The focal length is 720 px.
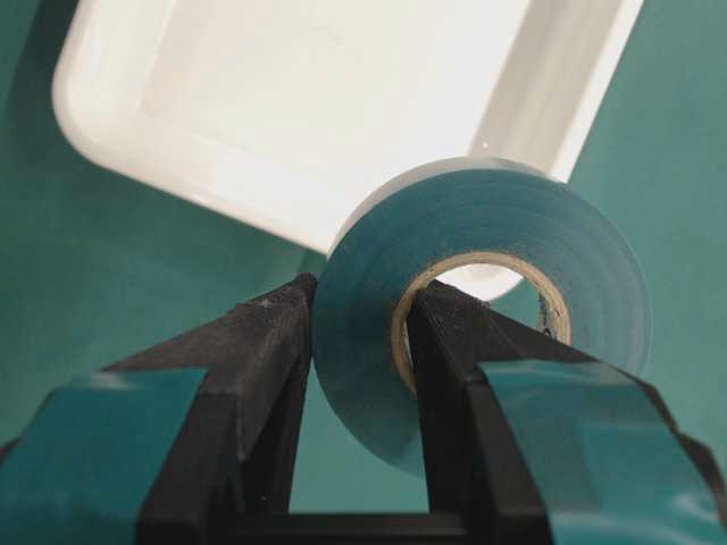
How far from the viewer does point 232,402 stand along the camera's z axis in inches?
3.61

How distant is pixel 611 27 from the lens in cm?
30.6

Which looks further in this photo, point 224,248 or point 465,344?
point 224,248

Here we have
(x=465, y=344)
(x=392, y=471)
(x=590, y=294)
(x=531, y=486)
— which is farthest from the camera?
(x=392, y=471)

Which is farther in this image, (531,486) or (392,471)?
(392,471)

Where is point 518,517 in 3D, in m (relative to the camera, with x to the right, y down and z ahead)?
(0.016, 0.024, 0.070)

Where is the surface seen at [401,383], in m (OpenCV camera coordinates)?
(0.010, 0.024, 0.152)

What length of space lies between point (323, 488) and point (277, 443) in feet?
0.855

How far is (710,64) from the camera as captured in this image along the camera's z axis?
347 mm

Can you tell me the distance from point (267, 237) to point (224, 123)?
0.059 m

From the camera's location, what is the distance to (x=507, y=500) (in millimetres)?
72

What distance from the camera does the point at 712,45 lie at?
0.346m

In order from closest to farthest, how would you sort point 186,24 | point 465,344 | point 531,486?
1. point 531,486
2. point 465,344
3. point 186,24

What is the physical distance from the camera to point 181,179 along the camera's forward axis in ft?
1.030

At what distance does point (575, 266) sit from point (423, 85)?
224mm

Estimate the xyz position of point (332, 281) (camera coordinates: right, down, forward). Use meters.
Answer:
(-0.004, 0.003, 0.146)

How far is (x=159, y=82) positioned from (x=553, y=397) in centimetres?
29.8

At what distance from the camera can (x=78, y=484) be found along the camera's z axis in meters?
0.075

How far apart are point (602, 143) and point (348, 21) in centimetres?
13.6

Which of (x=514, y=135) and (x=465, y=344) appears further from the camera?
(x=514, y=135)

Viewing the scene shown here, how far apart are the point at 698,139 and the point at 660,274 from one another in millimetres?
68

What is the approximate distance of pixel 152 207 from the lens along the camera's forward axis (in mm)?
353

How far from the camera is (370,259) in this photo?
0.144 metres
